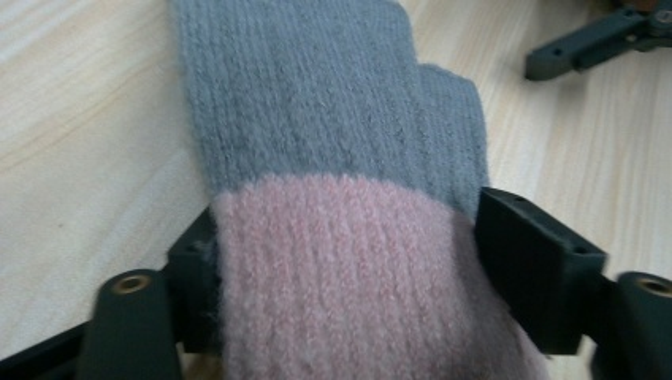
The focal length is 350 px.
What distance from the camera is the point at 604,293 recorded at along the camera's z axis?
6.5 centimetres

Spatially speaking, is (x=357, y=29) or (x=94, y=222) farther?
(x=357, y=29)

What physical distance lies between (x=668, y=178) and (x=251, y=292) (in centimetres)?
20.5

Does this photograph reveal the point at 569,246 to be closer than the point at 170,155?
Yes

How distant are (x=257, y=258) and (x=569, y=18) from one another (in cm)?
22.7

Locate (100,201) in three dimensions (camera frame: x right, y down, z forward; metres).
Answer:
(-0.070, 0.003, 0.101)

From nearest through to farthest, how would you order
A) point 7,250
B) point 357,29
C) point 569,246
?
point 569,246 → point 7,250 → point 357,29

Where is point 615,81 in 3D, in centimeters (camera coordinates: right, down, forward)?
(15.3, -5.9, 18.6)

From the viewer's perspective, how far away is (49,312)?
8.8cm

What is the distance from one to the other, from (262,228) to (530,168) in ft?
0.396

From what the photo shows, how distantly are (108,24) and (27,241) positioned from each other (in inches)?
3.15

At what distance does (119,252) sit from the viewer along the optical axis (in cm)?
9.7

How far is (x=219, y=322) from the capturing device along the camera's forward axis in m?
0.073

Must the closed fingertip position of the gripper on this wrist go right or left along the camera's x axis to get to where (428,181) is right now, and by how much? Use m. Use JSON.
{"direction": "right", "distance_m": 0.020}

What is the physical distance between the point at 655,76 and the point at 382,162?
0.660 feet

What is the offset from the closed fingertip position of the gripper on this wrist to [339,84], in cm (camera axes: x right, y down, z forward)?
(-0.8, -4.3, 0.2)

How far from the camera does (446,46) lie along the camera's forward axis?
16.3cm

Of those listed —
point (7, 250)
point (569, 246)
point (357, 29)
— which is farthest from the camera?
point (357, 29)

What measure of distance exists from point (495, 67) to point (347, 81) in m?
0.090

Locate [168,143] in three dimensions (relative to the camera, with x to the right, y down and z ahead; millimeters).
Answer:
(-55, -15, 113)

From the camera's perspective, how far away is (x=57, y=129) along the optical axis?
0.346 feet

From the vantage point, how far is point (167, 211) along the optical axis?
0.343ft

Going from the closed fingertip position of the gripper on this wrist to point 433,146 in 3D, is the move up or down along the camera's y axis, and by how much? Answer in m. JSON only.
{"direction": "up", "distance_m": 0.022}

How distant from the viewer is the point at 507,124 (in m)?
0.154

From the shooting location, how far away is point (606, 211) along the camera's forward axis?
14.9 centimetres

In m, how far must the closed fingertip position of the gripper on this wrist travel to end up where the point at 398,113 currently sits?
0.037

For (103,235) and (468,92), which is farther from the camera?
(468,92)
